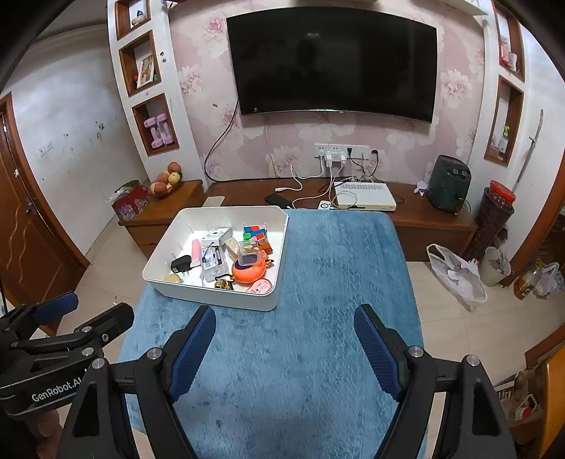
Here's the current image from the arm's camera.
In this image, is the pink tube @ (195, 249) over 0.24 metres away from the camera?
yes
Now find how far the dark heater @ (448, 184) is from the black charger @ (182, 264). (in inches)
~51.2 inches
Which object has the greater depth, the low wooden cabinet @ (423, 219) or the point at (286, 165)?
the point at (286, 165)
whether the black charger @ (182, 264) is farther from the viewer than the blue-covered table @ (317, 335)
yes
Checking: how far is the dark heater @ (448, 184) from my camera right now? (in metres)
~0.911 metres
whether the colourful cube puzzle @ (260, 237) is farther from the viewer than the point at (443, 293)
no
